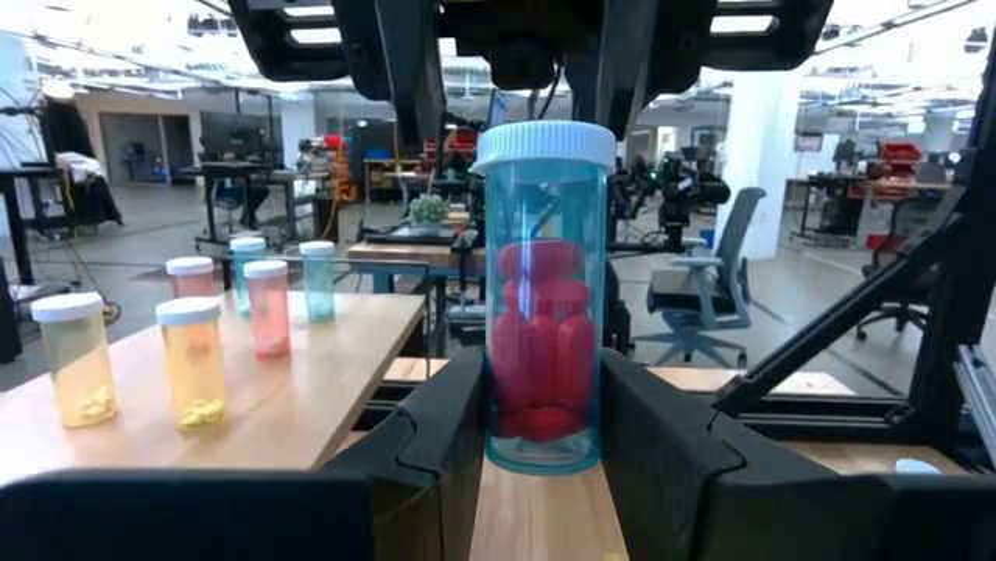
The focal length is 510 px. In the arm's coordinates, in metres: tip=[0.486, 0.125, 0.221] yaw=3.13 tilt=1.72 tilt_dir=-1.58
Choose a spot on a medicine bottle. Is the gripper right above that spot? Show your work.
Medicine bottle: at (542, 296)
Where the gripper would land: below the image
Offset right in the image ≈ -0.002 m
Offset up in the image ≈ -0.012 m (measured parallel to the ground, though from here the point appears above the landing spot)
Image right, in the arm's axes = (cos(yaw), sin(yaw)) = (cos(3.13), sin(3.13)) = (-1.000, 0.012)
Image up, in the arm's axes = (-sin(yaw), cos(yaw)) = (-0.012, -1.000)
Move = offset right × image right + offset up × image up = -0.002 × (-1.000, 0.012) + (-0.012) × (-0.012, -1.000) = (0.002, 0.012) m
Goal = tip + move = (0.486, 0.125) + (0.002, 0.012) = (0.488, 0.137) m
Distance to move = √(0.002² + 0.012²) = 0.012 m
Lined up (within 0.02 m)? 0.012 < 0.02, so yes
